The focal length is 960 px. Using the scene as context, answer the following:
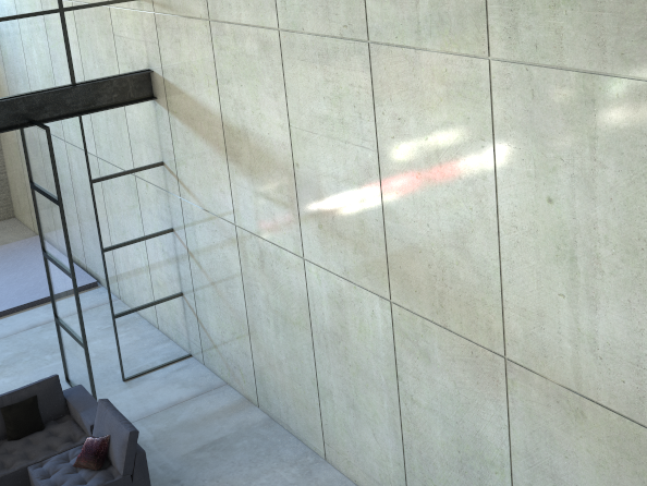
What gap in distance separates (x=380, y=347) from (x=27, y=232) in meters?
11.3

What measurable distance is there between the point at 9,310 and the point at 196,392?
428 centimetres

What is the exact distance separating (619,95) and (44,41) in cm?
720

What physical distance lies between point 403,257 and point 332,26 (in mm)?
2033

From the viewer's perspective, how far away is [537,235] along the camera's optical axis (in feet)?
21.7

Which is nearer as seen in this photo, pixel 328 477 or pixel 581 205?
pixel 581 205

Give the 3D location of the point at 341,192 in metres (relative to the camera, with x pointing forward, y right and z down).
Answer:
(8.57, 0.16, -0.46)

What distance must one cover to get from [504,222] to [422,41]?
1.47 metres

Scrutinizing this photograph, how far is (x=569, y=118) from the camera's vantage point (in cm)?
602

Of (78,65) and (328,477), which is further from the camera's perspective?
(78,65)

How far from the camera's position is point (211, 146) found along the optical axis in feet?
34.8

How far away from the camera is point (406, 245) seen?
26.1ft

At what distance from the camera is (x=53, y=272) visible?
1180cm

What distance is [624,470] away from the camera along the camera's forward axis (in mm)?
6572

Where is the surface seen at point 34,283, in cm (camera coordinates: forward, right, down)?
(1550, -462, 63)

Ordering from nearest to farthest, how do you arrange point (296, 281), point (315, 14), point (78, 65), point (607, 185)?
1. point (607, 185)
2. point (315, 14)
3. point (296, 281)
4. point (78, 65)

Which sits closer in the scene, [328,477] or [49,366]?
[328,477]

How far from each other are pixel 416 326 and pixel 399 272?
468mm

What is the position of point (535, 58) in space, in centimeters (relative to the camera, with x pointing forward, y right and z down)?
(611, 138, -120)

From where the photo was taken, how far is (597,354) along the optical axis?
21.2 feet

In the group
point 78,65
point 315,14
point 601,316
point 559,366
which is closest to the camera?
point 601,316

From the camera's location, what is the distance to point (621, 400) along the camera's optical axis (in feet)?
21.0

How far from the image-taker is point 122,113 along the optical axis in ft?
37.5
